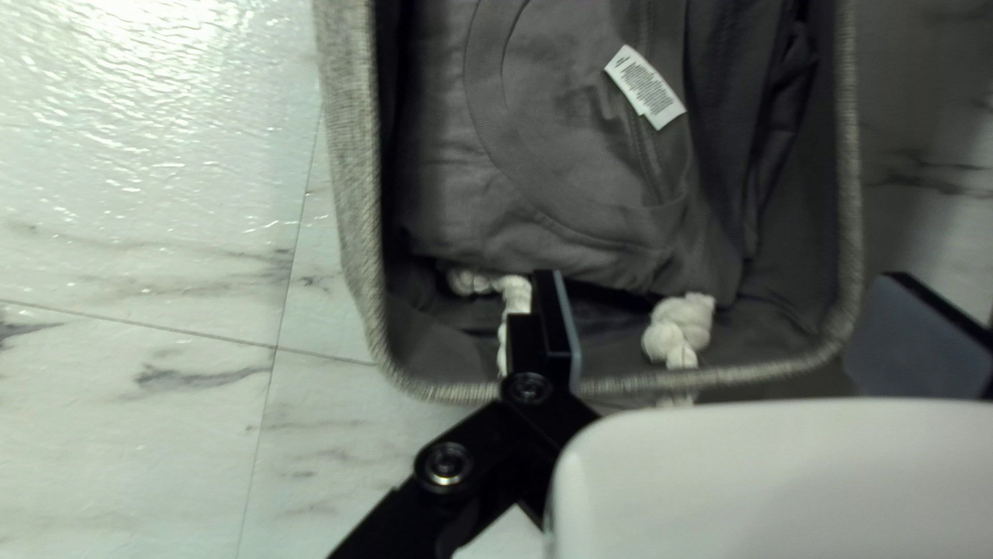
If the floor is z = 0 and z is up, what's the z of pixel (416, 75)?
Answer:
3.7 centimeters
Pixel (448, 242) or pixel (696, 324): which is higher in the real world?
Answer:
pixel (696, 324)
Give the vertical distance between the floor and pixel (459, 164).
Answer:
4.6 centimeters
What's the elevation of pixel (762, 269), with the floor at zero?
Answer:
6.8 centimeters
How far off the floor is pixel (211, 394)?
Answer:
0.0 centimeters
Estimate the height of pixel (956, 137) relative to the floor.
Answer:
0.0 centimeters
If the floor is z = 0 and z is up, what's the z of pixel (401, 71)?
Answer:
3.3 centimeters
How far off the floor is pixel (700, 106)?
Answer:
5.1 centimeters
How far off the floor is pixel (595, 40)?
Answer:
4.0 centimeters
